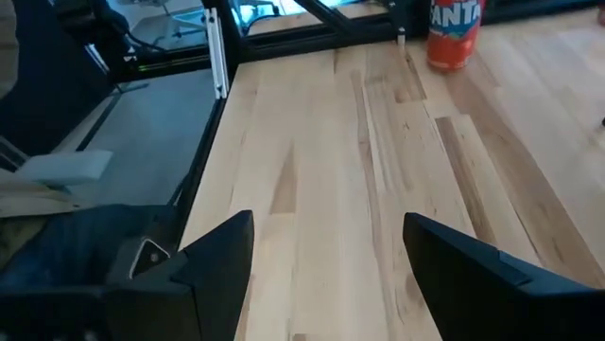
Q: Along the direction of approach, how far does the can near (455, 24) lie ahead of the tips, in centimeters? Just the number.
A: 35.2
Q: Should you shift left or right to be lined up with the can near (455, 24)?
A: right
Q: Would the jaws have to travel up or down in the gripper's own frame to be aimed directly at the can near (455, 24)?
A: up
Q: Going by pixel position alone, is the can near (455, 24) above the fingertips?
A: yes
